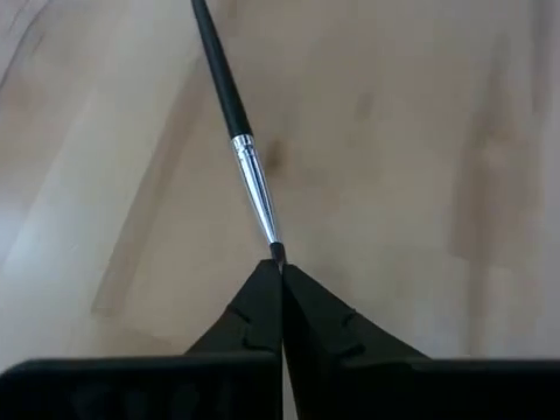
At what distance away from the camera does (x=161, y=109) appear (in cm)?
15.1

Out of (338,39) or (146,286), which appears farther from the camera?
(338,39)

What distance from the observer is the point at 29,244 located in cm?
13.5

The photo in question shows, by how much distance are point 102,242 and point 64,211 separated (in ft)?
0.074

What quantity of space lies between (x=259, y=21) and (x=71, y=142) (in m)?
0.095

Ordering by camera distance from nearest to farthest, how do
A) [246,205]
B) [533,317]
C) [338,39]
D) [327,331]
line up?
[327,331] → [533,317] → [246,205] → [338,39]

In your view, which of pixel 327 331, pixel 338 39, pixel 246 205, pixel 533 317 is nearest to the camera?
pixel 327 331

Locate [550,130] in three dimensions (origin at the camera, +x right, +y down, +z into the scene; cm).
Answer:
(8.5, -2.5, 12.7)

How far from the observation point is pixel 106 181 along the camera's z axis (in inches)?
5.56

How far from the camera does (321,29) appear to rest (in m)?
0.155

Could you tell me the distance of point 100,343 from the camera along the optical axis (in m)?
0.118

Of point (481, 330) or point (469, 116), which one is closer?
point (481, 330)

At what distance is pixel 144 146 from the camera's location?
0.476 feet

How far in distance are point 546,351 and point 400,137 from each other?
74 millimetres

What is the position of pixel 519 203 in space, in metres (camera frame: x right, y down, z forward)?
(0.072, -0.002, 0.119)

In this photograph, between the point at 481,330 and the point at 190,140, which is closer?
the point at 481,330

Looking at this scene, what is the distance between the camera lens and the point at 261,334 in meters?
0.065

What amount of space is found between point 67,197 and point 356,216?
10.9 cm

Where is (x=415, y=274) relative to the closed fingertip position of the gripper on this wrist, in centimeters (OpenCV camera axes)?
(3.9, -0.1, 0.5)

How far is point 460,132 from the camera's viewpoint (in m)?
0.130

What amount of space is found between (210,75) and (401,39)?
0.076 m

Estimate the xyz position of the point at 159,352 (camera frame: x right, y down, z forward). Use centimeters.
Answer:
(-3.8, 4.5, 11.5)

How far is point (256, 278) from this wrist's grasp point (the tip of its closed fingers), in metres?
0.019

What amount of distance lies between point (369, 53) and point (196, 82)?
0.069 m

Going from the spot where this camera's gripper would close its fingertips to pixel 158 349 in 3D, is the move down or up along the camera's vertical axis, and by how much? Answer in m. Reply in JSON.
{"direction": "down", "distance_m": 0.024}

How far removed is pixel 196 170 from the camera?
5.43 inches

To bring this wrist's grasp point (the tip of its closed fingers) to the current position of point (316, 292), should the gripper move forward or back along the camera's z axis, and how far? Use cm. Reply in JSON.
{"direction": "back", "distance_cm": 2.5}
